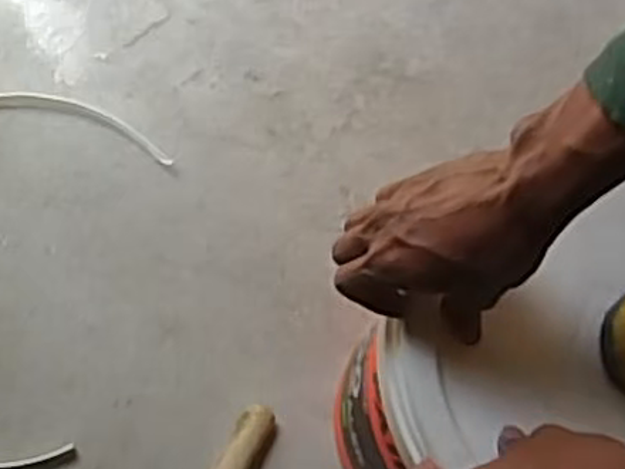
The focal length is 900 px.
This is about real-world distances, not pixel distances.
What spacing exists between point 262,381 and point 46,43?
1.531 feet

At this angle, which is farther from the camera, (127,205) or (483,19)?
(483,19)

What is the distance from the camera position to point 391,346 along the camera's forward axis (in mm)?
598

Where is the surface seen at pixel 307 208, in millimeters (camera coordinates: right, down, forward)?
(-8, -28, 1014)

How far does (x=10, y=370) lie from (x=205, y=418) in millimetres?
215

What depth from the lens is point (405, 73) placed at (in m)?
1.09

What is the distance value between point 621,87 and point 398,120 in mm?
619

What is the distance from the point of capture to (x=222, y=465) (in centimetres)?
87.2

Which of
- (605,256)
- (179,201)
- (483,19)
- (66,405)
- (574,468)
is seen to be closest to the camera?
(574,468)

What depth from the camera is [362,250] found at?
567 mm

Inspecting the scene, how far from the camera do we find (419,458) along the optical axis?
0.58 metres

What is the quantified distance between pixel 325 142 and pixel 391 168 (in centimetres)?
7.7

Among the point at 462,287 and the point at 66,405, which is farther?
the point at 66,405

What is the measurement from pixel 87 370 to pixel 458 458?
48.2cm

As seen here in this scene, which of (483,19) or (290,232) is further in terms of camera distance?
(483,19)

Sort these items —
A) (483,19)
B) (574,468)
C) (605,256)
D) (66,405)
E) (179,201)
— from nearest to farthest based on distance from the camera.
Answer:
1. (574,468)
2. (605,256)
3. (66,405)
4. (179,201)
5. (483,19)

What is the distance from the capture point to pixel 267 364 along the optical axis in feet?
3.19

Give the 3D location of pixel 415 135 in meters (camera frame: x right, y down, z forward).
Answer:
(0.110, -0.108, 1.064)

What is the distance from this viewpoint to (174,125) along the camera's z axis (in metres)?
1.02

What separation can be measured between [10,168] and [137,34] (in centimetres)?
21.9

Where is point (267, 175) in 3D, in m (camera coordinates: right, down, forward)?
(-0.052, -0.065, 1.024)

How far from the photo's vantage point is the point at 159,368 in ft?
3.10

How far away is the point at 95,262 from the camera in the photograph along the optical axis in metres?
0.97
